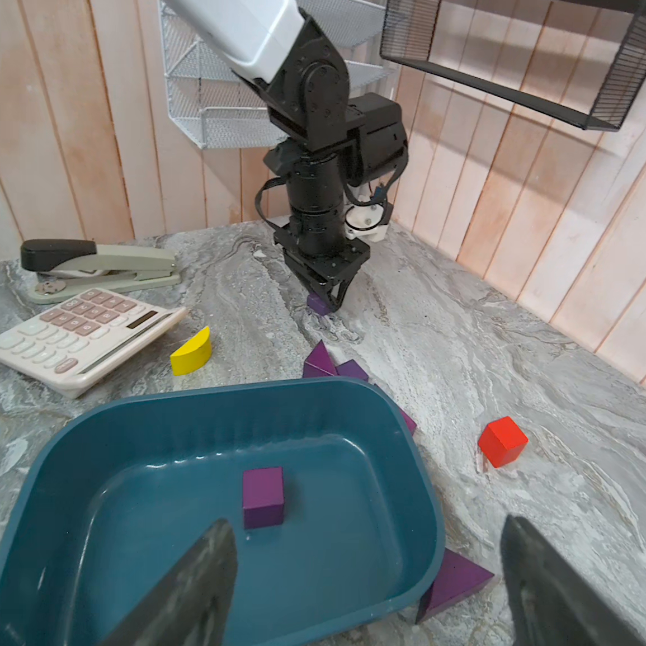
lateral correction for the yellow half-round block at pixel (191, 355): left
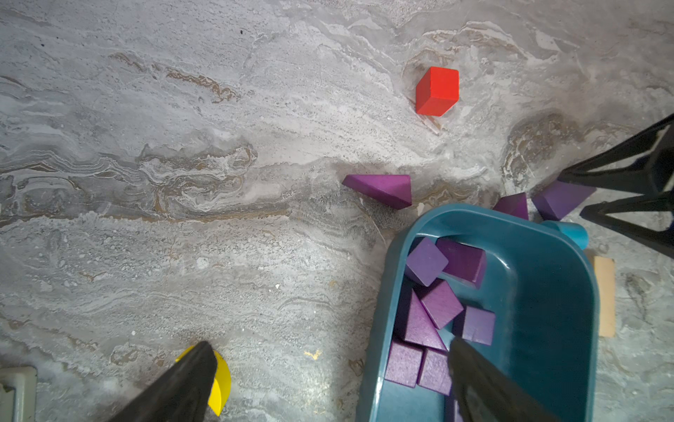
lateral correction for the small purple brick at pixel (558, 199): right
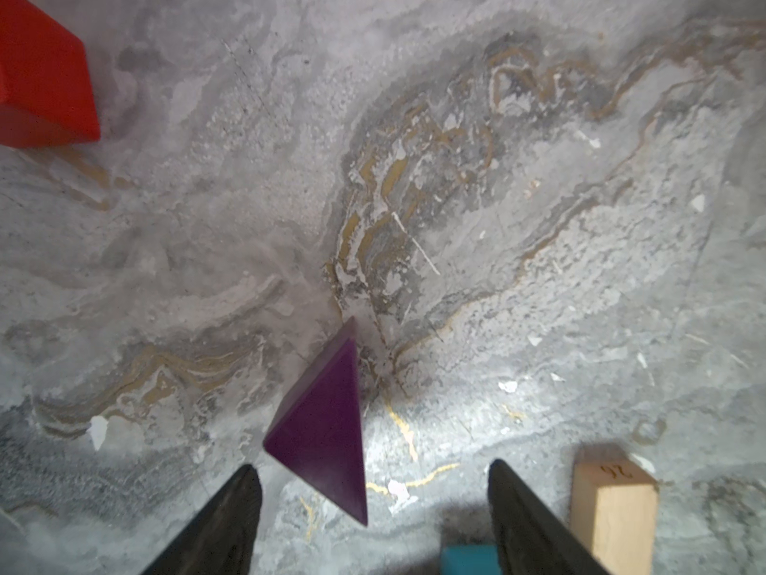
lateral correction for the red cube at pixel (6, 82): left
